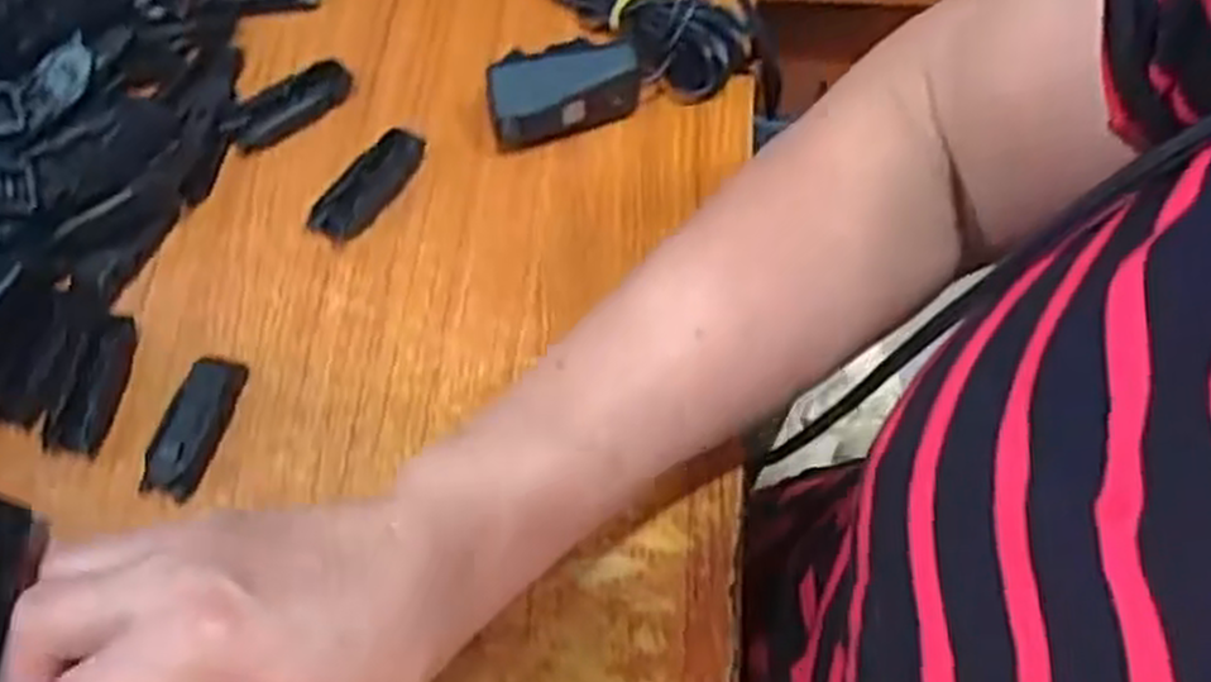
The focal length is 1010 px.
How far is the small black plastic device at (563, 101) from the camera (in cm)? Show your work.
Endpoints: (487, 109), (642, 73)
True span ≈ 7.3 cm
Span in the image = √((642 - 487)² + (109 - 73)²) = 159 px
Depth = focal length · true span / span in the image = 1010 · 7.3 / 159 = 46.4 cm
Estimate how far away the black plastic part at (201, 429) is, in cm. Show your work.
Endpoints: (227, 358), (159, 495)
True span ≈ 6.2 cm
Span in the image = √((227 - 159)² + (495 - 358)²) = 153 px
Depth = focal length · true span / span in the image = 1010 · 6.2 / 153 = 40.9 cm
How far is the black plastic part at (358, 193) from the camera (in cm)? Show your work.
Endpoints: (417, 134), (322, 238)
True span ≈ 6.5 cm
Span in the image = √((417 - 322)² + (238 - 134)²) = 141 px
Depth = focal length · true span / span in the image = 1010 · 6.5 / 141 = 46.6 cm
